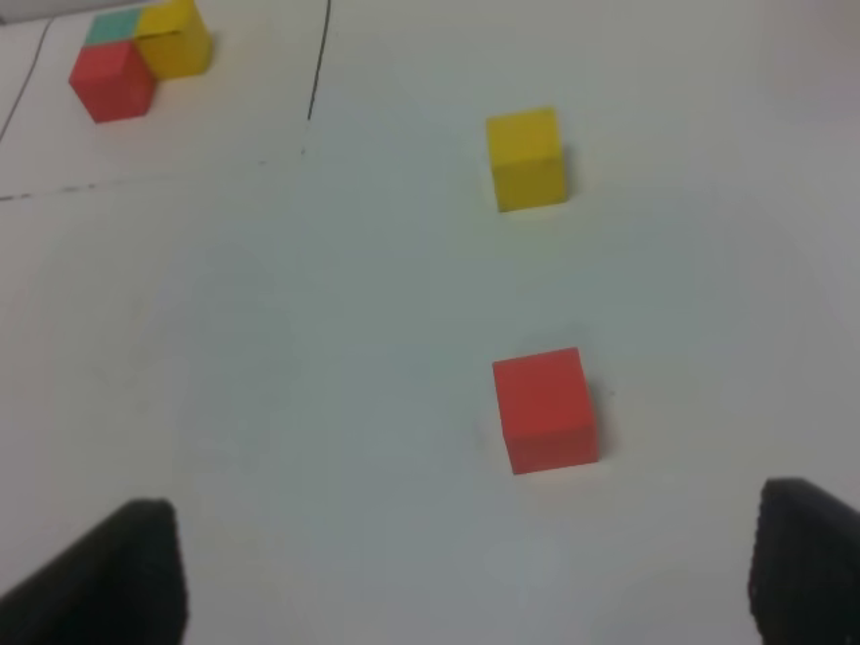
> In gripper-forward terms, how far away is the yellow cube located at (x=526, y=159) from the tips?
35.4 centimeters
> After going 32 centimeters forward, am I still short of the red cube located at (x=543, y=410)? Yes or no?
no
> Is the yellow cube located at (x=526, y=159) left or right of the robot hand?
right
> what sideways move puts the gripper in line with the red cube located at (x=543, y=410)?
right: 5.4 centimeters
